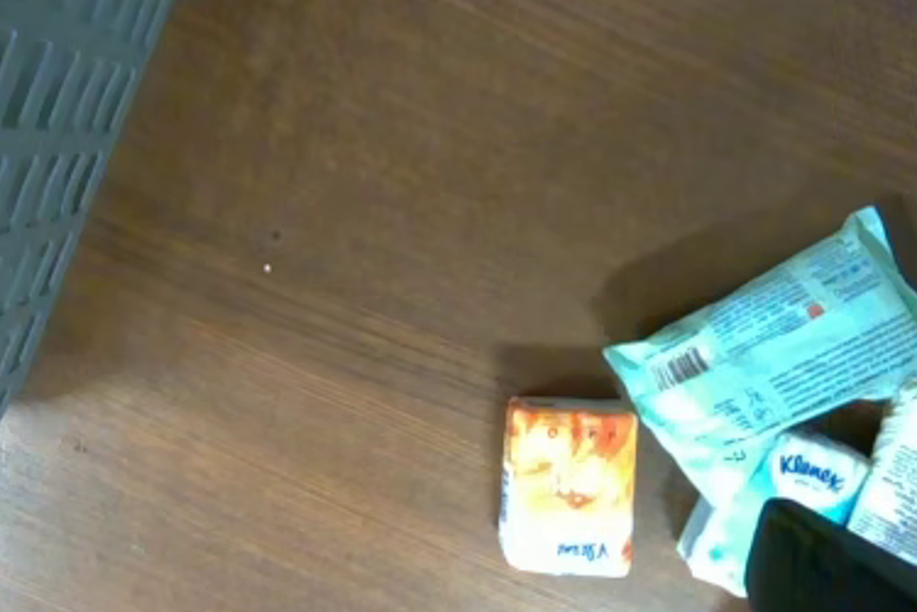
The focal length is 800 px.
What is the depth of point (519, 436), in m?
0.346
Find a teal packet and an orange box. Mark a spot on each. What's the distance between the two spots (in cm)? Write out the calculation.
Teal packet: at (815, 339), depth ≈ 31.8 cm
Orange box: at (570, 439), depth ≈ 34.3 cm
Gap across the image ≈ 10.3 cm
Depth gap = 34.3 − 31.8 = 2.5 cm
Straight-line distance = √(gap across the image² + depth gap²) = √(10.3² + 2.5²) = 10.6 cm
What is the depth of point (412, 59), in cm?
36.0
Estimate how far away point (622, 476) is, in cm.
34.3
